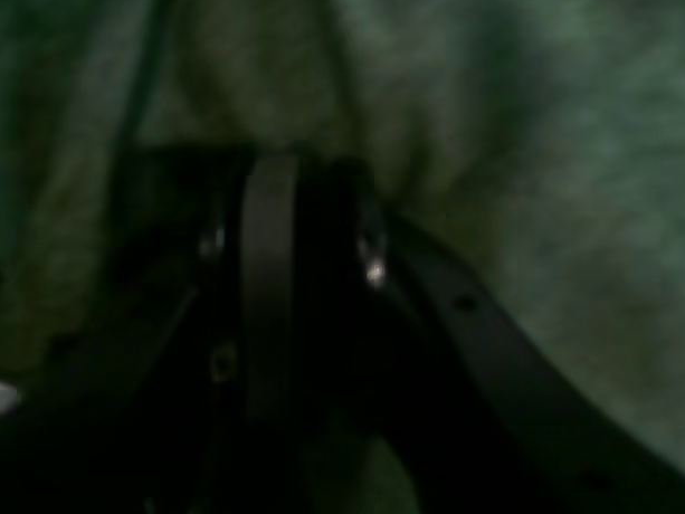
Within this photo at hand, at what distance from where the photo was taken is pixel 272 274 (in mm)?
96

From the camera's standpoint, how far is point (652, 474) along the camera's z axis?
0.191 ft

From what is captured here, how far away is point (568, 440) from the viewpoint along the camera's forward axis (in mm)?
61

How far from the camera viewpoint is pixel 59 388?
0.067 metres

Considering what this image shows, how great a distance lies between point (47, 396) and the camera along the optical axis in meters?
0.066

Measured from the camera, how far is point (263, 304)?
0.096 meters

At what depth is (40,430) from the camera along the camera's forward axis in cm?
6.1
